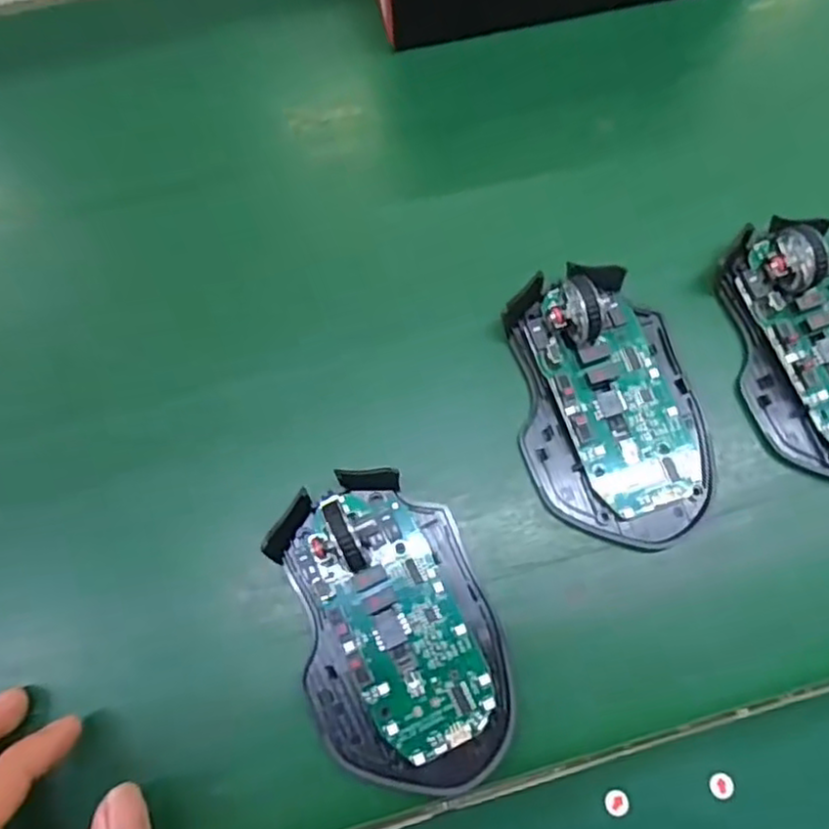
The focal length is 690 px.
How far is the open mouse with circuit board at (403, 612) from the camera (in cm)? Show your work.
Edge pixels: (344, 469), (444, 796)
Physical span ≈ 12.3 cm
Span in pixels = sqrt((444 - 344)^2 + (796 - 469)^2) = 342 px
Distance = focal length * physical span / span in pixels = 690 * 12.3 / 342 = 24.8 cm
